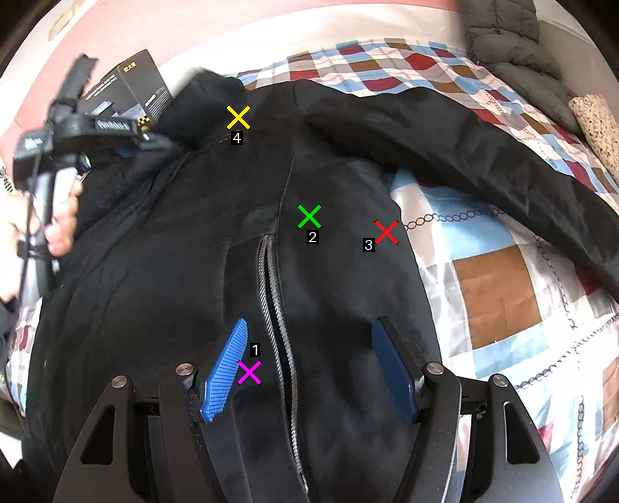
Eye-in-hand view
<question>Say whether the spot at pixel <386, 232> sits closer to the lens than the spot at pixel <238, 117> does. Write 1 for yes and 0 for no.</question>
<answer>1</answer>
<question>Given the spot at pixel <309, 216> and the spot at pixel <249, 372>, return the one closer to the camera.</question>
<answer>the spot at pixel <249, 372></answer>
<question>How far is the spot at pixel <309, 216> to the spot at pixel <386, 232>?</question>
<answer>approximately 0.05 m</answer>
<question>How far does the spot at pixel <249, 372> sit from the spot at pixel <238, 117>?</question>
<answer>approximately 0.34 m</answer>
